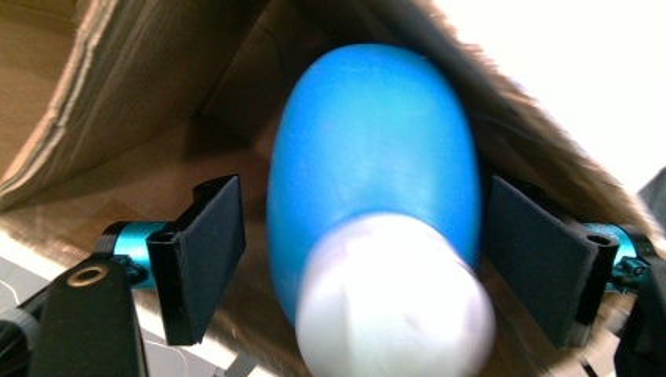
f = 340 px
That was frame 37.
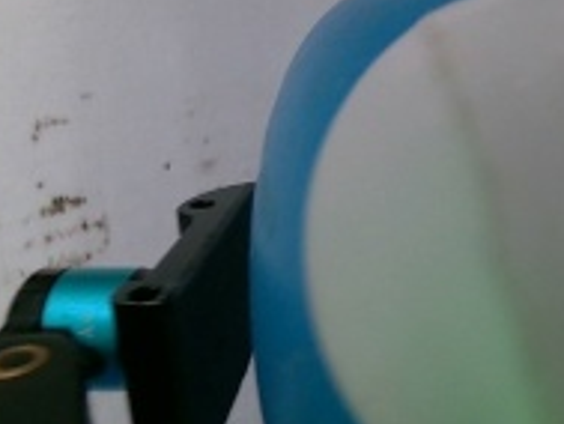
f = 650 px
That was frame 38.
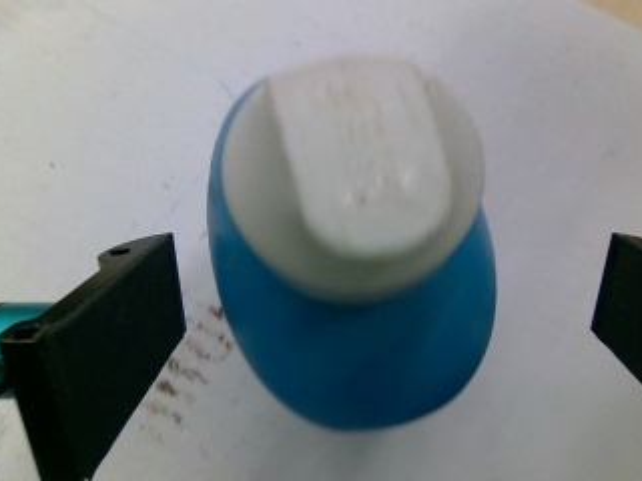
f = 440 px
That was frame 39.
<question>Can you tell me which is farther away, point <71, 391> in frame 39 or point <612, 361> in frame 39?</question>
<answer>point <612, 361> in frame 39</answer>
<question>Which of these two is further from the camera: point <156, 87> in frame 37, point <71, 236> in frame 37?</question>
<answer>point <156, 87> in frame 37</answer>
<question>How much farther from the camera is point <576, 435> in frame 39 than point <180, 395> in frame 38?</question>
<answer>127 mm</answer>
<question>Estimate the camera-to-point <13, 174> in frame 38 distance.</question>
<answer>258 mm</answer>
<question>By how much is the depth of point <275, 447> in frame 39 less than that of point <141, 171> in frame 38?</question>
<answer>33 mm</answer>
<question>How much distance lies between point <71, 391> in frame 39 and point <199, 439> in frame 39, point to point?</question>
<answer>173 mm</answer>
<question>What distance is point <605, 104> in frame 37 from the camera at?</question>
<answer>240 mm</answer>
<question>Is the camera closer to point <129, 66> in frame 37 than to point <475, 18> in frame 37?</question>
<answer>yes</answer>
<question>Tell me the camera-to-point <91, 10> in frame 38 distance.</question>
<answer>274 mm</answer>
